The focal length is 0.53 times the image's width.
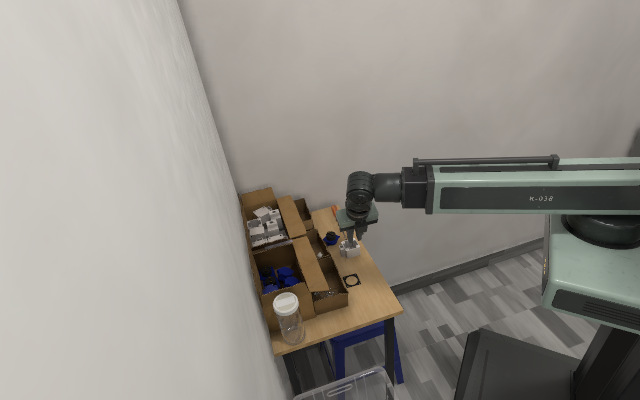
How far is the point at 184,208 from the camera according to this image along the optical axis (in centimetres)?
36.5

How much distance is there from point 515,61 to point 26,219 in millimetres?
1688

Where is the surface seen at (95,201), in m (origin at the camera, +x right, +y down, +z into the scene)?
(-0.110, 0.001, 0.171)

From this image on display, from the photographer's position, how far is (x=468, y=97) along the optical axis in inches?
57.10

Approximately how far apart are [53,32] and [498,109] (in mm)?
1664

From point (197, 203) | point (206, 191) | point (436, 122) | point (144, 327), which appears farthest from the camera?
point (436, 122)

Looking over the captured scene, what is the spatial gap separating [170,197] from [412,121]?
1.270m

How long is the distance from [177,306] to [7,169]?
165 millimetres

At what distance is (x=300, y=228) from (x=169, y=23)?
2.461ft

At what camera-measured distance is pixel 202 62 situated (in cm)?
110.0

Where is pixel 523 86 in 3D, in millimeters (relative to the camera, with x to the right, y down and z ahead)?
(879, -490, 1501)

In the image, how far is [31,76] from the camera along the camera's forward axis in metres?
0.144

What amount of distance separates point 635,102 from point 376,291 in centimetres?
173.3

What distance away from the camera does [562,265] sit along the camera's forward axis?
725 mm

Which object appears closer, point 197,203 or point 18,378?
point 18,378

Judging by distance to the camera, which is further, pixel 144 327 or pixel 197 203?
pixel 197 203

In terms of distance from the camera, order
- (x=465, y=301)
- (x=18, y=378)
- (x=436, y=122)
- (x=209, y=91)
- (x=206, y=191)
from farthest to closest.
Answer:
(x=465, y=301)
(x=436, y=122)
(x=209, y=91)
(x=206, y=191)
(x=18, y=378)

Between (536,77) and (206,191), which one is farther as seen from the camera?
(536,77)

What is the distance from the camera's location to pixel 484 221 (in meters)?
1.894

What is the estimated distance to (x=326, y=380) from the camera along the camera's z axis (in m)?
1.650

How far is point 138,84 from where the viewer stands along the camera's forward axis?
0.314 meters

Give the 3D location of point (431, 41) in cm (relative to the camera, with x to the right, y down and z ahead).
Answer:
(41.0, -58.3, 127.8)

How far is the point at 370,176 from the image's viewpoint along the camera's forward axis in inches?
33.35
